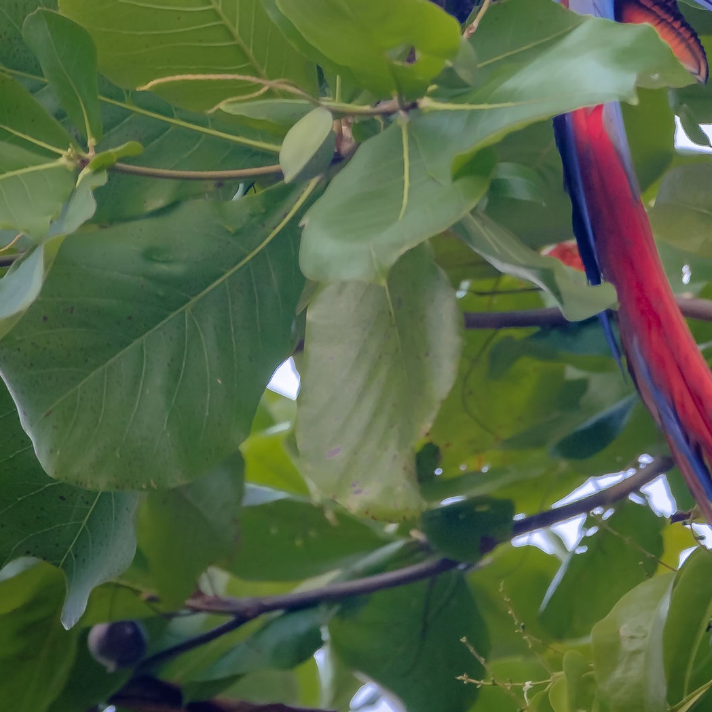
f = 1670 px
How far does the large green leaf at column 472, row 120 extend at its longest? Answer in cm. Number only.

21.4

